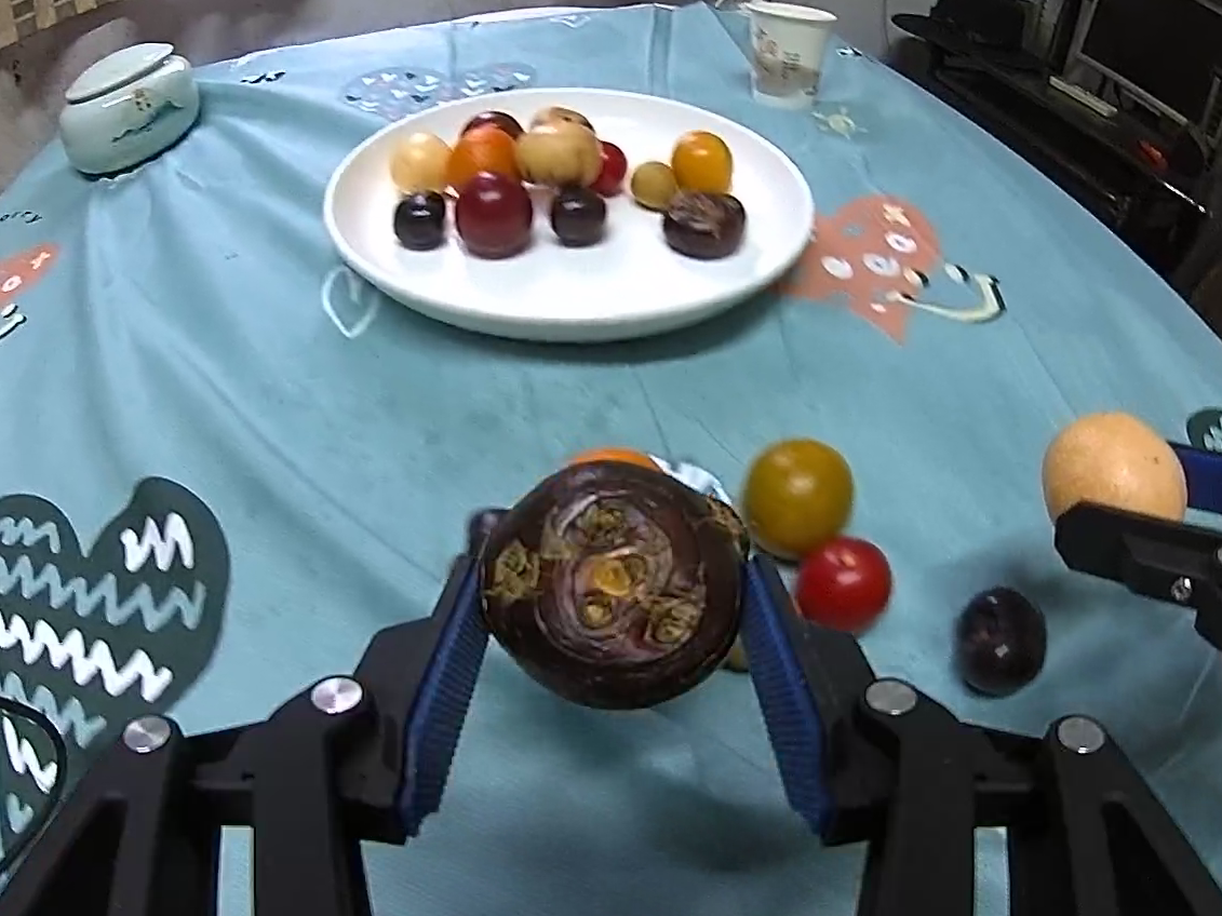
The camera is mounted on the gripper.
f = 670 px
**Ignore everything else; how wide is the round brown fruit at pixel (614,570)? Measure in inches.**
1.8 in

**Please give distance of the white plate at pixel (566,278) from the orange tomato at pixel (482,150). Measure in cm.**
8.6 cm

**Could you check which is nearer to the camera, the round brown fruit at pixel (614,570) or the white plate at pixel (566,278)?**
the round brown fruit

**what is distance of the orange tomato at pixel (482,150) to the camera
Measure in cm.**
32.5 cm

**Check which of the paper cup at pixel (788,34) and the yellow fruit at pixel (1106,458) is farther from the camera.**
the paper cup

